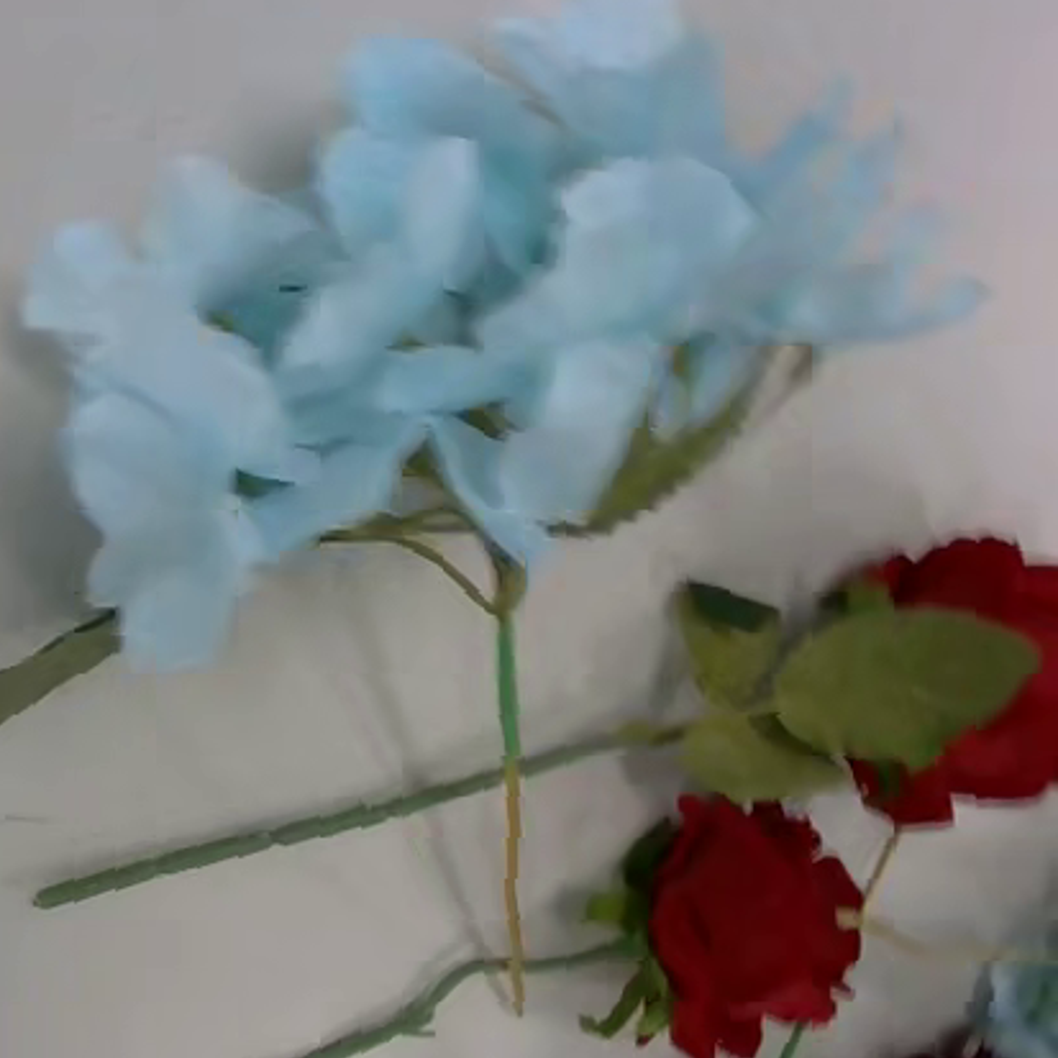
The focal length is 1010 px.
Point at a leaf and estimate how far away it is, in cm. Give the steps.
Pixel: (918, 682)
Opposite edges: (788, 661), (1004, 704)
Apparent size = √((1004 − 788)² + (704 − 661)²) = 220 px
True size ≈ 6.0 cm
Distance = focal length × true size / apparent size = 1010 × 6.0 / 220 = 27.5 cm
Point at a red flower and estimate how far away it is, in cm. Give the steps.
Pixel: (736, 920)
Opposite edges: (649, 931), (856, 931)
Apparent size = 856 − 649 = 207 px
True size ≈ 6.2 cm
Distance = focal length × true size / apparent size = 1010 × 6.2 / 207 = 30.3 cm
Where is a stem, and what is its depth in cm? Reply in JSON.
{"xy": [416, 1018], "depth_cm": 33.4}
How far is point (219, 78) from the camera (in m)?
0.199
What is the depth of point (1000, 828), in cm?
42.0
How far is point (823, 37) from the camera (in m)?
0.243
